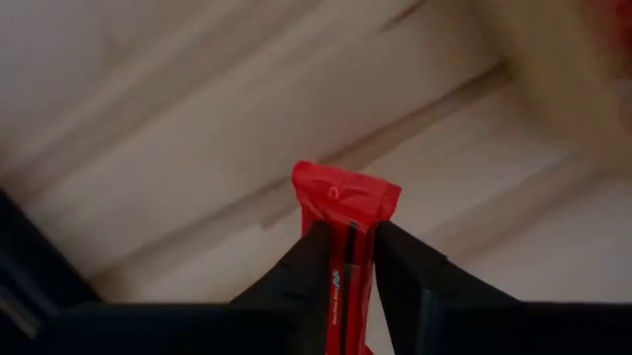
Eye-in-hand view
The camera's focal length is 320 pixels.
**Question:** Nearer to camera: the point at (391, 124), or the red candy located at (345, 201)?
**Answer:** the red candy located at (345, 201)

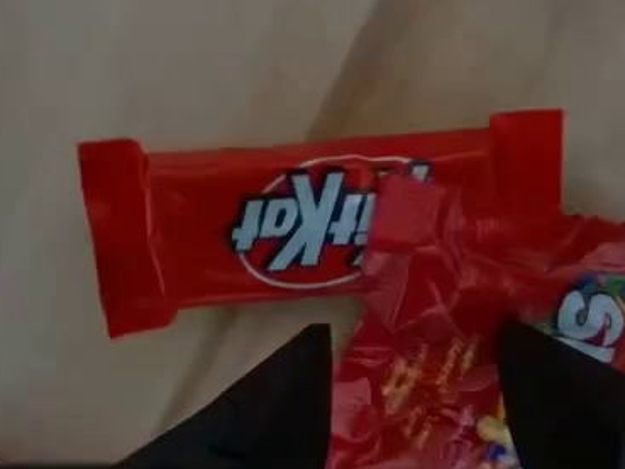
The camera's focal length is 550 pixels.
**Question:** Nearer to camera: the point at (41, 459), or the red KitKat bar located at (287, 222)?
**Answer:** the red KitKat bar located at (287, 222)

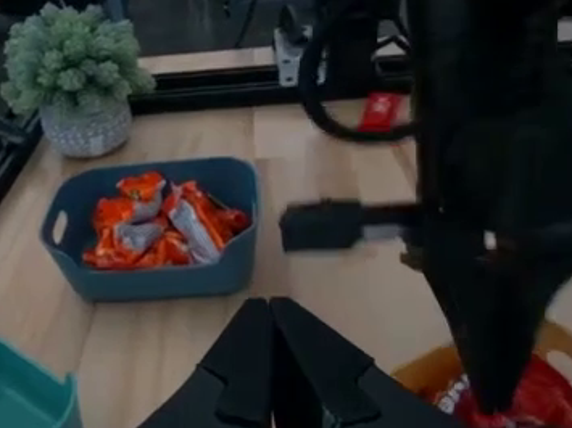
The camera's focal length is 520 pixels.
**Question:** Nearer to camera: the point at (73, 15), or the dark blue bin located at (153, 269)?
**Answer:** the dark blue bin located at (153, 269)

